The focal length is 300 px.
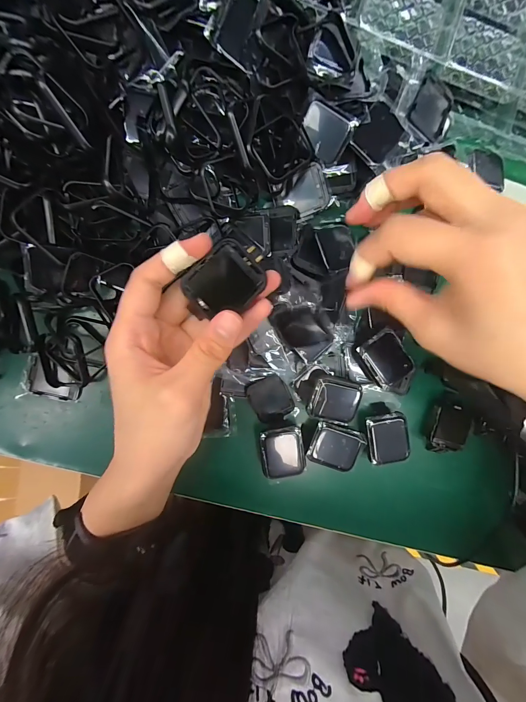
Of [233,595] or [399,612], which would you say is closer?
[233,595]

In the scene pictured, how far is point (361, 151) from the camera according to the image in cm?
22.3

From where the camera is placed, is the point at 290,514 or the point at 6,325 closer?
the point at 6,325

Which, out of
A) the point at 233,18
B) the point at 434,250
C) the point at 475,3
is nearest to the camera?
the point at 434,250

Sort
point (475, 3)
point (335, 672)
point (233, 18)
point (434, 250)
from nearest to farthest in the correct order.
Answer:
point (434, 250) < point (335, 672) < point (233, 18) < point (475, 3)

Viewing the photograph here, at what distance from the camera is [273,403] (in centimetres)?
25.4

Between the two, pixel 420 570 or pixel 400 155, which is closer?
pixel 400 155

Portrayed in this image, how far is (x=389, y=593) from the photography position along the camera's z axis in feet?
0.87

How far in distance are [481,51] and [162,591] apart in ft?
1.46

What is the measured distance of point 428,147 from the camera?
0.23 meters

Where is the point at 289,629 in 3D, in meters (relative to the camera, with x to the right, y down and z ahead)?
(0.017, 0.175, 0.188)

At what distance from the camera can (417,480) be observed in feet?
0.95

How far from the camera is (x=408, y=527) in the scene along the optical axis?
0.958 ft

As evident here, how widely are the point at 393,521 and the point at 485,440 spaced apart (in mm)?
117

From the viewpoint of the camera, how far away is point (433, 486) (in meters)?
0.29

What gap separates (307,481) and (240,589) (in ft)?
0.41

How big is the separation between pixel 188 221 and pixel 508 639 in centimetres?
39.5

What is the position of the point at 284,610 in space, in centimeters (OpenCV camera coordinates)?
(1.4, 17.2, 19.8)

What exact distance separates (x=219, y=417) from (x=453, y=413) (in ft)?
0.66

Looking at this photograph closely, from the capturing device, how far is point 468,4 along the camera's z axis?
0.23 metres

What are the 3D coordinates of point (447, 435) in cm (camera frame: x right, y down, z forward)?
(16.1, 7.4, 26.1)

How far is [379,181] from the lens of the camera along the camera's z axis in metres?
0.16

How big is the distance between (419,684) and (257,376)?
20.8 centimetres
